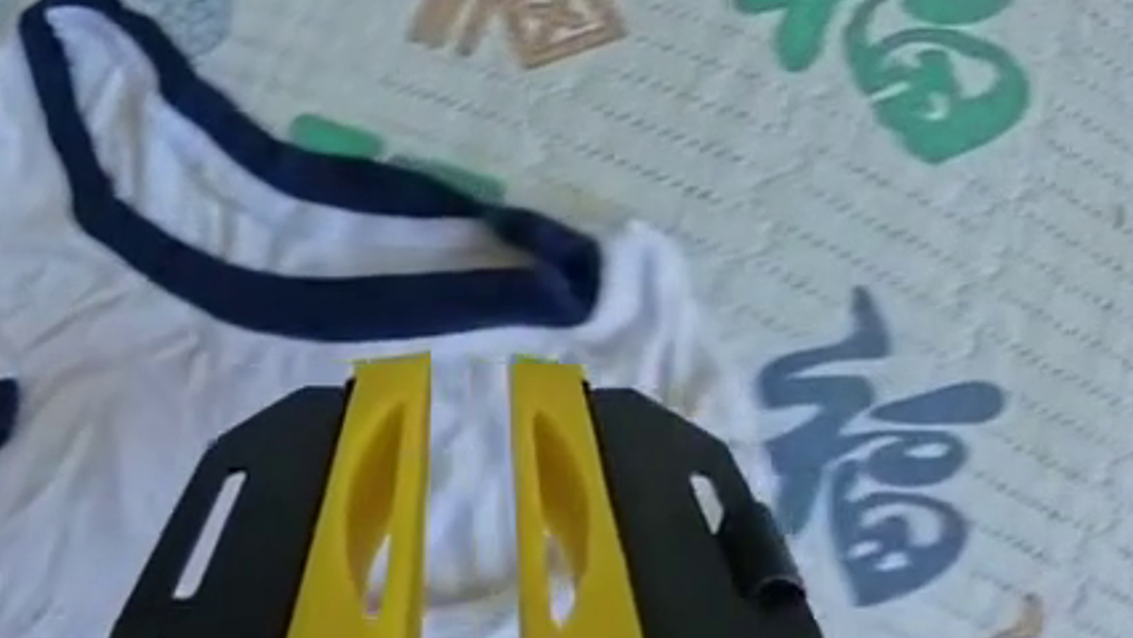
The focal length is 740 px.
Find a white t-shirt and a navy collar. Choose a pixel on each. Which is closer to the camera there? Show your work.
White t-shirt: at (70, 219), depth ≈ 23.5 cm
Navy collar: at (549, 280), depth ≈ 18.5 cm
Depths: 18.5 < 23.5
Closer: navy collar
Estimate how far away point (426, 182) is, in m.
0.21
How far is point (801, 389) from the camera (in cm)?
18.6
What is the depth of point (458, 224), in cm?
20.5
